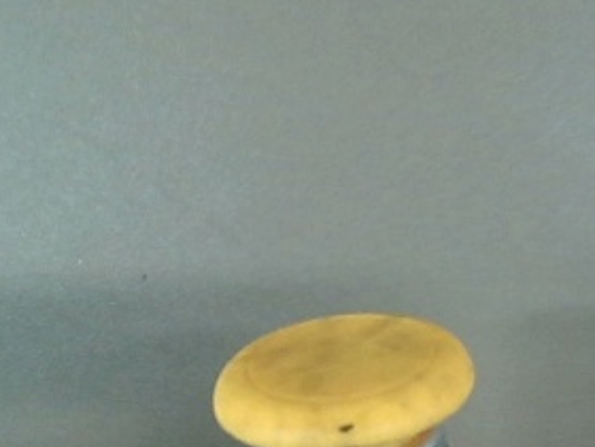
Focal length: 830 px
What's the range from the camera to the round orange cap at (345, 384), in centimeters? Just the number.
12.0
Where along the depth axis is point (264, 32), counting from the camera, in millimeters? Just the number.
222
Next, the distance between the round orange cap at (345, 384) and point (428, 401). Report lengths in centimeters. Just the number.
1.2
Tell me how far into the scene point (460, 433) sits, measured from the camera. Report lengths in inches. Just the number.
8.3
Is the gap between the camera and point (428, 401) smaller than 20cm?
yes
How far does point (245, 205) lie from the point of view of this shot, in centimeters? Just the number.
22.3
